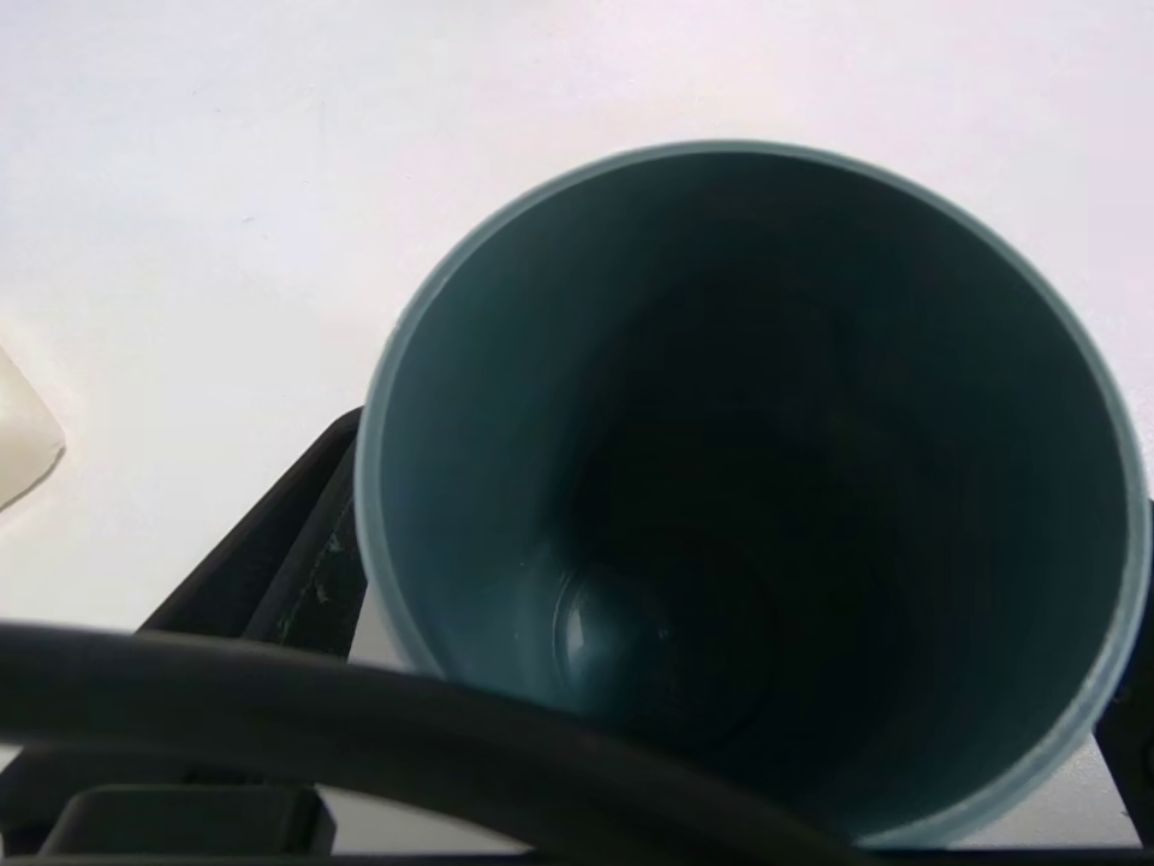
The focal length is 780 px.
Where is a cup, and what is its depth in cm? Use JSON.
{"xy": [900, 543], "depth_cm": 11.1}
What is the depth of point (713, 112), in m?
0.231
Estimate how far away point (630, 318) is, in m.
0.106
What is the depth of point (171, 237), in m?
0.210
